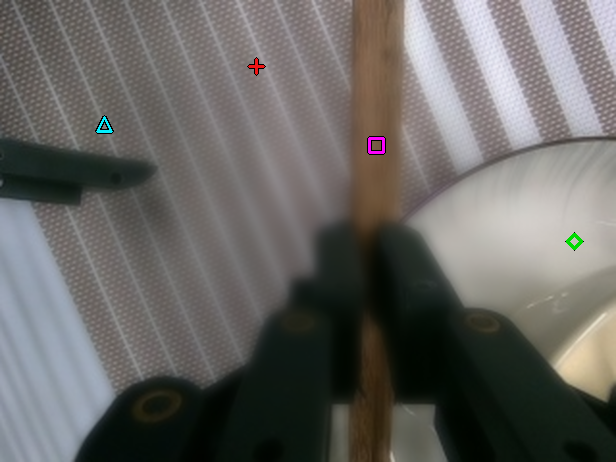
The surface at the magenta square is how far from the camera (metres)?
0.093 m
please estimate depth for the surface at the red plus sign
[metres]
0.156 m
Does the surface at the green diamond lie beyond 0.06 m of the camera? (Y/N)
Y
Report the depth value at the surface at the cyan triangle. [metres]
0.160 m
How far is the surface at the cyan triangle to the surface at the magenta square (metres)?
0.115 m
